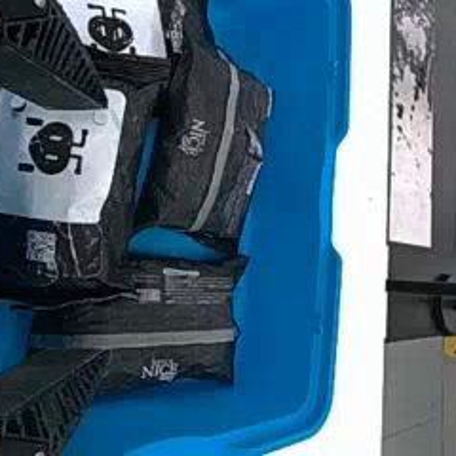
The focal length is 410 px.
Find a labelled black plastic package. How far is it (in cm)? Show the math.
Position in the image: (217, 99)
Endpoints: (187, 233), (230, 62)
Span in the image = √((230 - 187)² + (233 - 62)²) = 176 px
Physical span ≈ 11.0 cm
Distance = focal length × physical span / span in the image = 410 × 11.0 / 176 = 25.6 cm
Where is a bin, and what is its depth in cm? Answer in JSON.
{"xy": [284, 38], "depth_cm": 31.9}
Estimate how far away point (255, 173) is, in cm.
27.7
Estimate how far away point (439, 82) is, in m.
2.262
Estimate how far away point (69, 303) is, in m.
0.207
